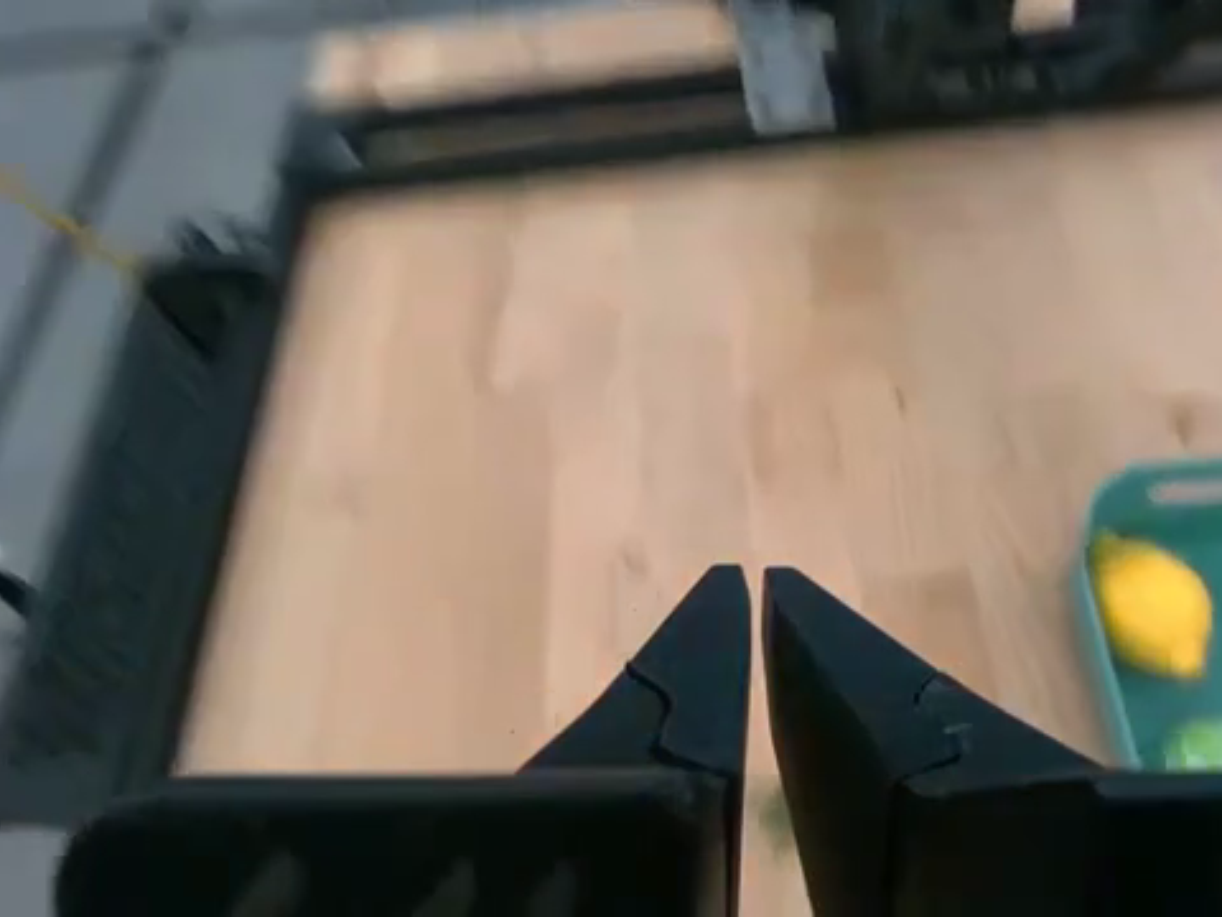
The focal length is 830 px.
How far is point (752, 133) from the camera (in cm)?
49.2
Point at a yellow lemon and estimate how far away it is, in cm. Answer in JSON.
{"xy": [1154, 602], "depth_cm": 30.4}
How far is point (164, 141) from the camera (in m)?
1.879
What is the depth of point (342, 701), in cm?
35.4
